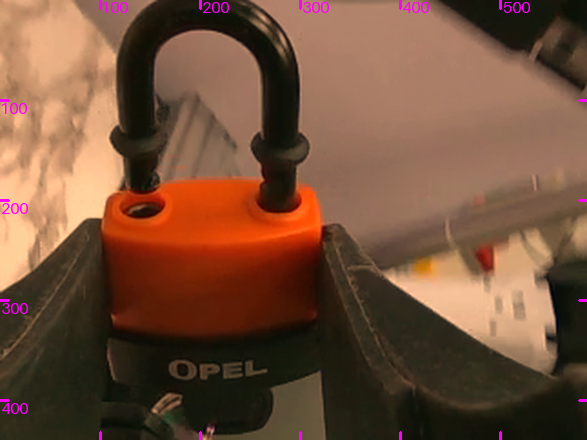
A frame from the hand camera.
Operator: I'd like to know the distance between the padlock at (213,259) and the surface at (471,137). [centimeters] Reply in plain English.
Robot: My estimate is 69.5 cm.
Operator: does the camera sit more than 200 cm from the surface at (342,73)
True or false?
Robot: False.
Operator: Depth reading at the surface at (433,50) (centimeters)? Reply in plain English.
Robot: Somewhere near 70.6 cm.
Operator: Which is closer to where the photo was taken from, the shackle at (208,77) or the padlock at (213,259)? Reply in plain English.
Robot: Pretty sure it's the padlock.
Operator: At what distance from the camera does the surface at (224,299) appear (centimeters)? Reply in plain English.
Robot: The camera is 13.3 cm from the surface at (224,299).
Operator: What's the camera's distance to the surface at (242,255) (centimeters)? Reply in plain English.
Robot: That's 12.9 cm.
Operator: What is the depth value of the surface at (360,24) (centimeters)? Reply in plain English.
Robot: Estimated at 69.4 cm.
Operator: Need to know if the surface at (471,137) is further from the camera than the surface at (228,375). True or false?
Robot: True.
